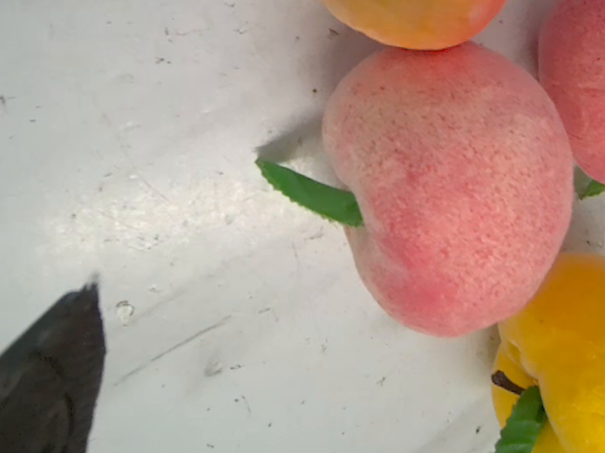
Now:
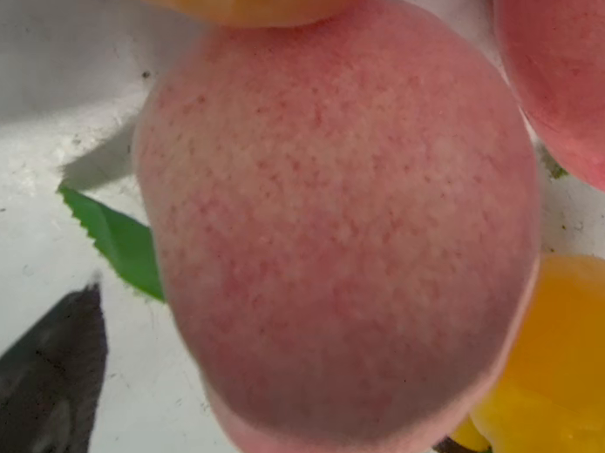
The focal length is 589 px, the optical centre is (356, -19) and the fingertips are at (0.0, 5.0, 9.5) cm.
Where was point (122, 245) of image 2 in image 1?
[308, 190]
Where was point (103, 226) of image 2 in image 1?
[292, 180]
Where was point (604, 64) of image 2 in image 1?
out of view
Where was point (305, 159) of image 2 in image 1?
[447, 116]
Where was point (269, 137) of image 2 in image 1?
[427, 104]
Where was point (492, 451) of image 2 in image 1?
[536, 382]
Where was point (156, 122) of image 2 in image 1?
[353, 102]
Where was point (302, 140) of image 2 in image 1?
[445, 106]
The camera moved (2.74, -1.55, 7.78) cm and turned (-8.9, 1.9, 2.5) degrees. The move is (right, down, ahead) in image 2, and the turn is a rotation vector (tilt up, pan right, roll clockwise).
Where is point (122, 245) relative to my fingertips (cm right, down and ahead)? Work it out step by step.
Same point in image 1: (308, 190)
Lens distortion: small
Corrected for the turn = (308, 190) rotated by (8.9, -1.9, -2.5) degrees = (298, 94)
Parallax in x = 298 - 122 = 176 px
Pixels from centre = 298 - 356 = -58 px
Depth = (focal length * move right - pixels from centre * move ahead) / parallax = (589 * 2.74 - (-58) * 7.78) / 176 = (1613.86 - (-451.24)) / 176 = 2065.1 / 176 = 11.7 cm
Right of the camera ≈ -4.7 cm
Down from the camera ≈ 4.9 cm
From the fingertips = (right, down, depth) - fingertips = (-4.7, 4.9, 11.7) - (0.0, 5.0, 9.5) = (-4.7, -0.1, 2.2) cm
Between the fingers? no
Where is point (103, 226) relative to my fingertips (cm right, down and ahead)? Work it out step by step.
Same point in image 1: (292, 180)
Lens distortion: small
Corrected for the turn = (292, 180) rotated by (8.9, -1.9, -2.5) degrees = (282, 86)
Parallax in x = 282 - 103 = 179 px
Pixels from centre = 282 - 356 = -74 px
Depth = (focal length * move right - pixels from centre * move ahead) / parallax = (589 * 2.74 - (-74) * 7.78) / 179 = (1613.86 - (-575.72)) / 179 = 2189.58 / 179 = 12.2 cm
Right of the camera ≈ -5.3 cm
Down from the camera ≈ 4.8 cm
From the fingertips = (right, down, depth) - fingertips = (-5.3, 4.8, 12.2) - (0.0, 5.0, 9.5) = (-5.3, -0.2, 2.7) cm
Between the fingers? no
